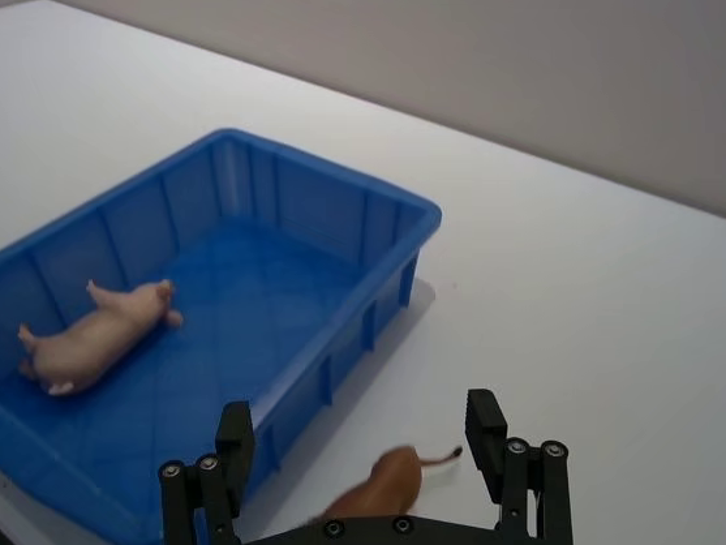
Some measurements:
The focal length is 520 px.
**What depth would a depth sensor at the camera report for the point at (x=522, y=26)? Tell me briefly.**
The depth of the point at (x=522, y=26) is 18.3 inches.

**depth from camera for the point at (x=505, y=97)
Tell me briefly.**
The depth of the point at (x=505, y=97) is 20.0 inches.

**What's the length of the vector from the point at (x=458, y=188) to the point at (x=319, y=12)? Tell me briefly.**
The straight-line distance between the point at (x=458, y=188) and the point at (x=319, y=12) is 10.4 inches.

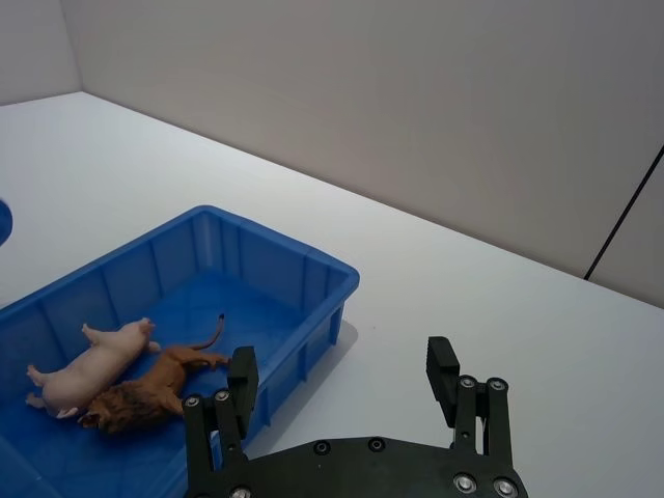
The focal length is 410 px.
**What depth would a depth sensor at the camera report for the point at (x=390, y=34)? Tell me briefly.**
The depth of the point at (x=390, y=34) is 18.7 inches.

**depth from camera for the point at (x=485, y=216)
Tell me briefly.**
The depth of the point at (x=485, y=216) is 20.2 inches.

**What's the length of the vector from the point at (x=141, y=70) to the point at (x=390, y=34)? Tell me briefly.**
The straight-line distance between the point at (x=141, y=70) and the point at (x=390, y=34) is 18.7 inches.

